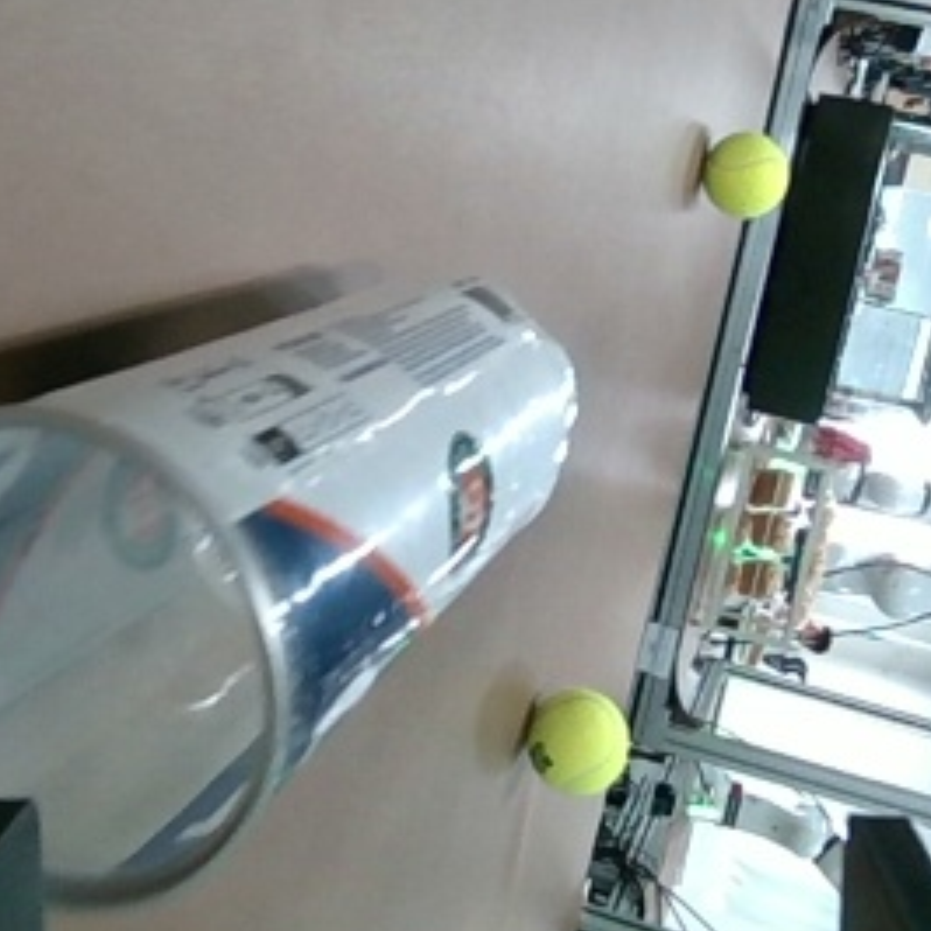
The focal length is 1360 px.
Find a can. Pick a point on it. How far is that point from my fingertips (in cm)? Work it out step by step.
Where the fingertips would meet: at (443, 888), depth ~ 16.4 cm
Can: at (103, 603), depth ~ 22.3 cm
Forward = object depth - fingertip depth = 22.3 - 16.4 = 5.9 cm
Right of the fingertips ~ -6.0 cm
Down from the fingertips ~ -2.5 cm
Distance = sqrt(forward**2 + right**2 + down**2) = sqrt(5.9**2 + (-6.0)**2 + (-2.5)**2) = 8.8 cm
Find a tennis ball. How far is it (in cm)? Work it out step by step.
Location: (575, 729)
Edge pixels: (577, 691), (577, 792)
Apparent size = 792 - 691 = 101 px
True size ~ 6.6 cm
Distance from the camera = focal length * true size / apparent size = 1360 * 6.6 / 101 = 88.9 cm
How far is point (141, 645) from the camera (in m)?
0.225
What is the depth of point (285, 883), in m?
0.454
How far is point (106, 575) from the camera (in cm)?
22.3
